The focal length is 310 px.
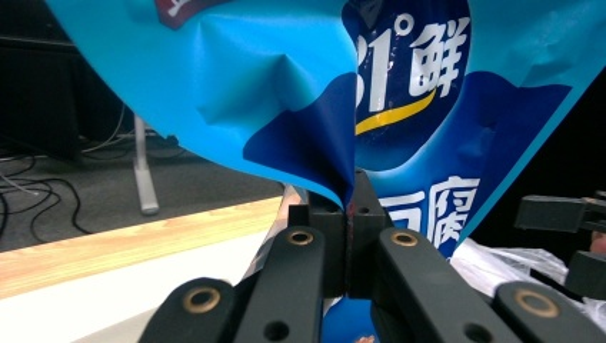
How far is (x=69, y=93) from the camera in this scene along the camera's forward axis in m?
1.231

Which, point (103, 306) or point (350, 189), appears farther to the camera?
point (103, 306)

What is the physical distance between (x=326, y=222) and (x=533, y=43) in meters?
0.087

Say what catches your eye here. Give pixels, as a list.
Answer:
- pinched film (343, 183)

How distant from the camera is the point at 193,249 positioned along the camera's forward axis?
1.400ft

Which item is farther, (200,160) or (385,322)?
(200,160)

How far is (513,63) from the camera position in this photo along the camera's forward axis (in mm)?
99

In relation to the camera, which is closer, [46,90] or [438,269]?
[438,269]

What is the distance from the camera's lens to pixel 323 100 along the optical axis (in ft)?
0.248

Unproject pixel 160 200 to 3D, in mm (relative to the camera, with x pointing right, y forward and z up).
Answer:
(-673, 1459, -135)

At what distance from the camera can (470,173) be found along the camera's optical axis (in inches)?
4.92

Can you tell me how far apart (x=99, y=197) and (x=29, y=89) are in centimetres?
51.8

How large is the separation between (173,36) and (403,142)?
8.2 centimetres

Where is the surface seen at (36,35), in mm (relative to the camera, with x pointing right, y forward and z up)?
(-987, 1139, 507)

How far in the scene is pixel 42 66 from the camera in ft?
3.943

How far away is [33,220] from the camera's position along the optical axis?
120.7cm

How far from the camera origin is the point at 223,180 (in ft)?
5.642

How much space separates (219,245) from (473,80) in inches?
15.78
